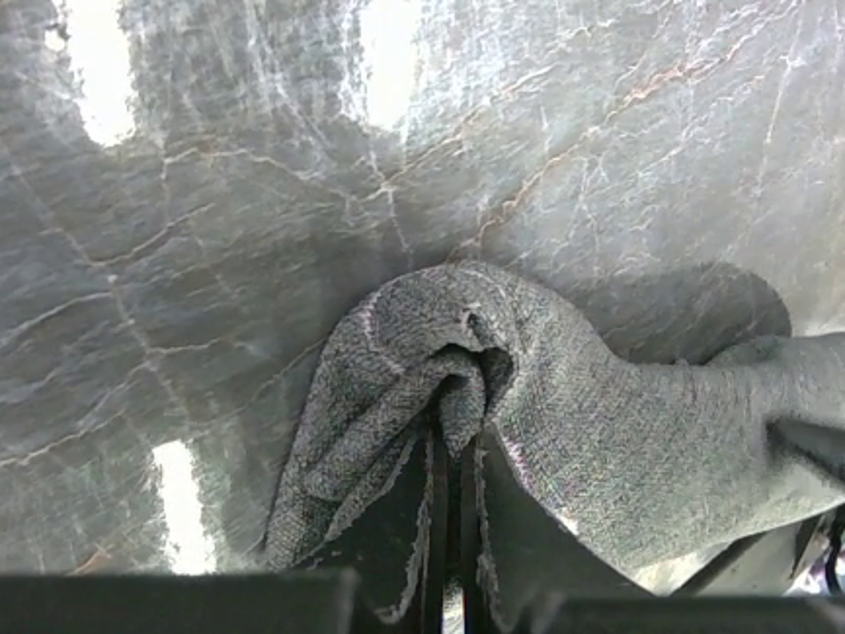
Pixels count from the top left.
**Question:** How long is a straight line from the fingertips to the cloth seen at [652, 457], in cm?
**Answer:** around 5.4 centimeters

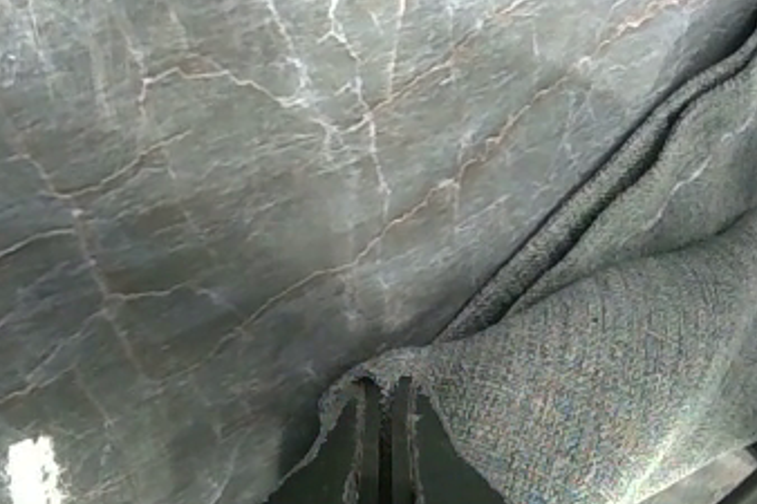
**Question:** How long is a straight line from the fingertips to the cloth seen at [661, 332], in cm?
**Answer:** around 7.2 centimeters

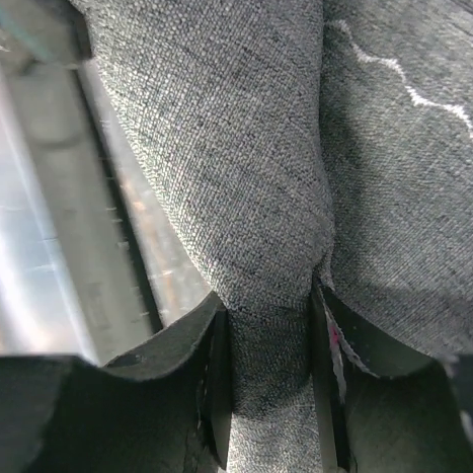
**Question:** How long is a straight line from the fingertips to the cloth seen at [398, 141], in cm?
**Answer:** around 6.8 centimeters

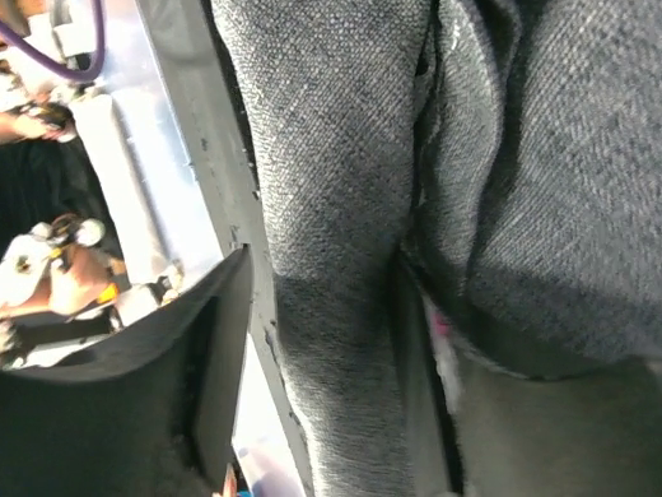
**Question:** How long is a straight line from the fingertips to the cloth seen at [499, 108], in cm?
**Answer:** around 7.3 centimeters

